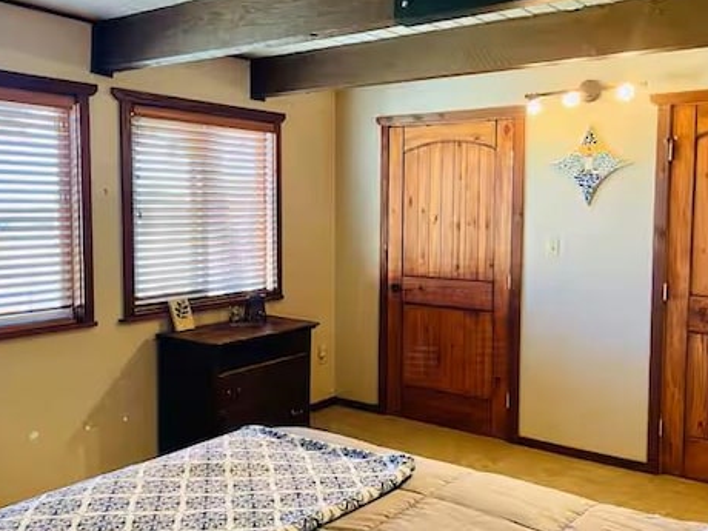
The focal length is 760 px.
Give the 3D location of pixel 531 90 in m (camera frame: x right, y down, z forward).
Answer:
(1.03, -1.02, 4.45)

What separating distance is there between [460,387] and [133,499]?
3.17 metres

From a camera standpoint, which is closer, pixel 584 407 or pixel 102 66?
pixel 102 66

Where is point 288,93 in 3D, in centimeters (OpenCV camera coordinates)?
(-39, -102, 445)

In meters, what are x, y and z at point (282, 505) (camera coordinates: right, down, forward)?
(-0.19, 0.63, 1.99)

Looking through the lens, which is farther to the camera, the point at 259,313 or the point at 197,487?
the point at 259,313

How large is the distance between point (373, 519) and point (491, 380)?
290 centimetres

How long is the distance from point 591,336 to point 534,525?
2.59 m

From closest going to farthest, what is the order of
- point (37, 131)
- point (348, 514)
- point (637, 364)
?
1. point (348, 514)
2. point (37, 131)
3. point (637, 364)

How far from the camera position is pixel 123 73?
12.4 ft

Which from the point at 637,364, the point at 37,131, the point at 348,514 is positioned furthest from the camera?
the point at 637,364

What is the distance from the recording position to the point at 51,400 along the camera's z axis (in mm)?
3546

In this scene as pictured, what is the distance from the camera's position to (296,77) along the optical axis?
436 cm

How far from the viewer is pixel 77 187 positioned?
141 inches

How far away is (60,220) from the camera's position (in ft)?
11.6

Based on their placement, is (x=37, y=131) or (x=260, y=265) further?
(x=260, y=265)

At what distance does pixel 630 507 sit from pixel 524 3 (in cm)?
254

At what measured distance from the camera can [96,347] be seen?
3.74 metres

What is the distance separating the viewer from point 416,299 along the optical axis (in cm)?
506

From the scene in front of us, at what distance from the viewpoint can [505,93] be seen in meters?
4.56

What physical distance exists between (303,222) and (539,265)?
157 cm

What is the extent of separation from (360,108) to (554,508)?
11.9ft

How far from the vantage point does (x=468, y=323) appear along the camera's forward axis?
191 inches
